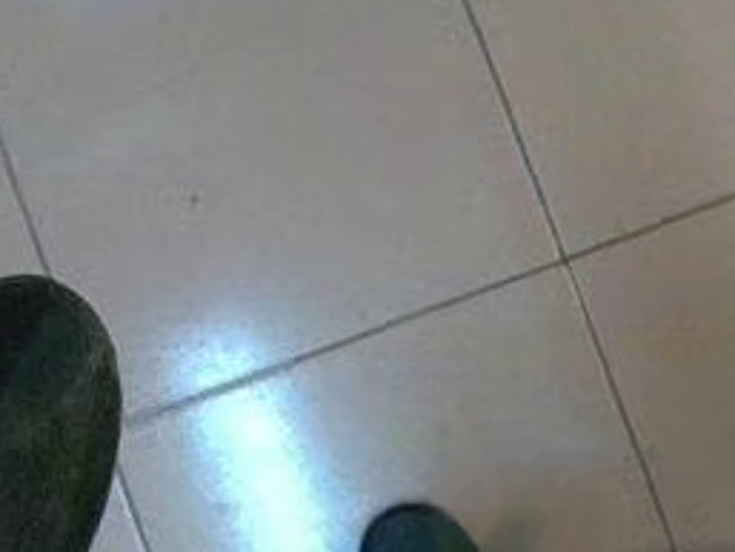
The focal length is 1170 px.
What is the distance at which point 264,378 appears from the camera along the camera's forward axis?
26.99 inches

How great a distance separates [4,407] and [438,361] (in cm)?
60.4

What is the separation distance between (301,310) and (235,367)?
0.170ft

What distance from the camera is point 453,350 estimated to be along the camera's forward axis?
0.68 metres

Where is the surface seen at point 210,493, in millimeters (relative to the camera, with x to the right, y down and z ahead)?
(-94, 129, 683)

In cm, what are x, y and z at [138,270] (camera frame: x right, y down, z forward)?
(-13.7, -0.3, 69.2)

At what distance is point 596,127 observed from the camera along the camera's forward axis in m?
0.68

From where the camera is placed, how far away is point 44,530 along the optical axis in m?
0.09

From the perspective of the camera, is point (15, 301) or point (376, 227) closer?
point (15, 301)

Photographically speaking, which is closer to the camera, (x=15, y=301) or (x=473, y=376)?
(x=15, y=301)

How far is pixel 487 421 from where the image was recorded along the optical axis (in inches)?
26.60

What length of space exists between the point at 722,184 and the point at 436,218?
169 millimetres

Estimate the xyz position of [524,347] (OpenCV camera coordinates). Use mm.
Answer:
(92, 42, 677)

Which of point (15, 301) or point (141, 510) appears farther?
point (141, 510)

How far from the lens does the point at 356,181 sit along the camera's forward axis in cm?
68.8

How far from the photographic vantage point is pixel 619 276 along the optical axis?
0.68 meters

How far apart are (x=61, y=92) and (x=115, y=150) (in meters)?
0.05

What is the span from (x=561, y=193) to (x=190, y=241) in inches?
8.75

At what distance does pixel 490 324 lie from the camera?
679mm

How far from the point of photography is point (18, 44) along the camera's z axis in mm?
701

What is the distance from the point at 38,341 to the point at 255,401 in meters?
0.60
